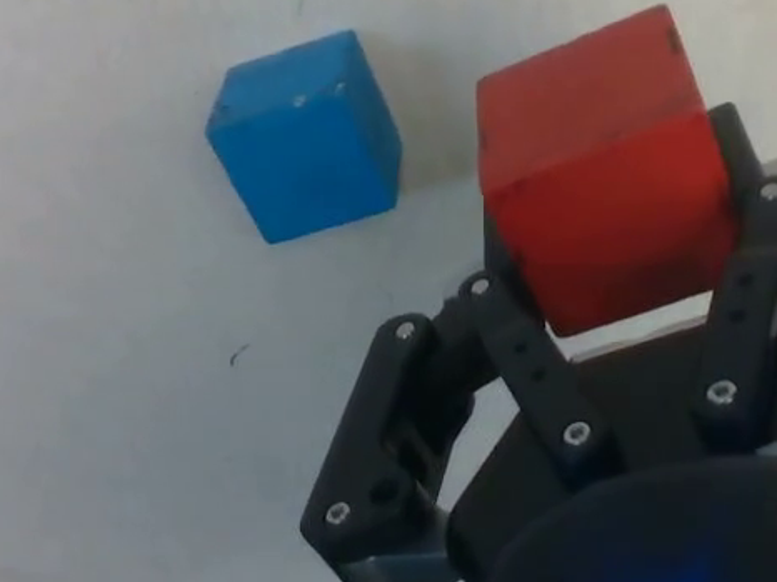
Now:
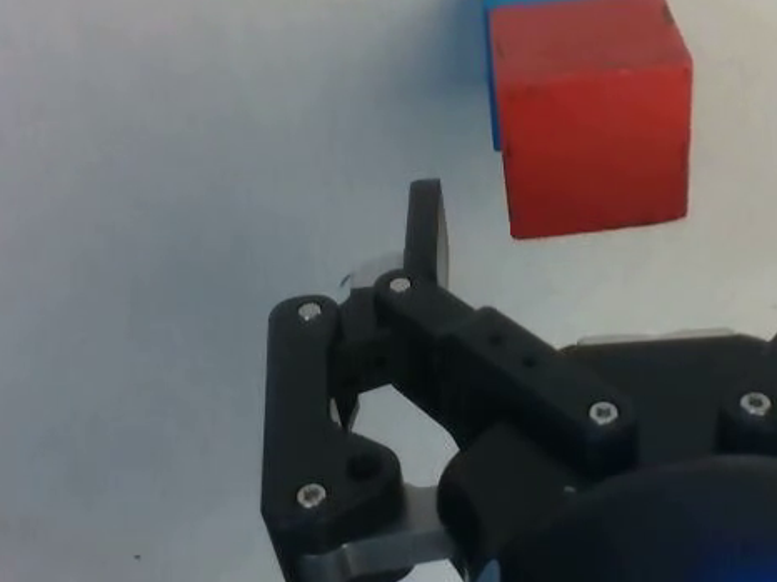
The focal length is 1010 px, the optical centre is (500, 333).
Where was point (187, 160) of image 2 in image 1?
[59, 289]
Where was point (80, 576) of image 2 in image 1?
out of view
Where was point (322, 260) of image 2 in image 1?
[202, 349]
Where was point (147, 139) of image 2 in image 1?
[21, 278]
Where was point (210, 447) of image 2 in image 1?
[173, 519]
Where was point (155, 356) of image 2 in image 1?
[97, 450]
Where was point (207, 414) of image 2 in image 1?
[158, 491]
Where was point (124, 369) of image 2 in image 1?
[76, 465]
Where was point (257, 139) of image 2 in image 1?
[108, 261]
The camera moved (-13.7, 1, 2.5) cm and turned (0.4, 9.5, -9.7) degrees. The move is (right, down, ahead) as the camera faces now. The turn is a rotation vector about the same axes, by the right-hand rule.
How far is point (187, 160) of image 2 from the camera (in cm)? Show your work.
Same point in image 1: (59, 289)
Lens distortion: small
With the camera's turn undone = (59, 289) rotated by (-0.4, -9.5, 9.7) degrees = (-142, 197)
Shift in x = -142 − 187 = -329 px
Pixels from centre = -142 − 500 = -642 px
Depth = (focal length × move right − pixels from centre × move ahead) / shift = (1010 × (-13.7) − (-642) × 2.5) / (-329) = (-13837 − (-1605)) / (-329) = -12232 / (-329) = 37.2 cm
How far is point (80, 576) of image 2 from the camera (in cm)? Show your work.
Same point in image 1: out of view, so can't triangulate
Depth ≈ 52.7 cm
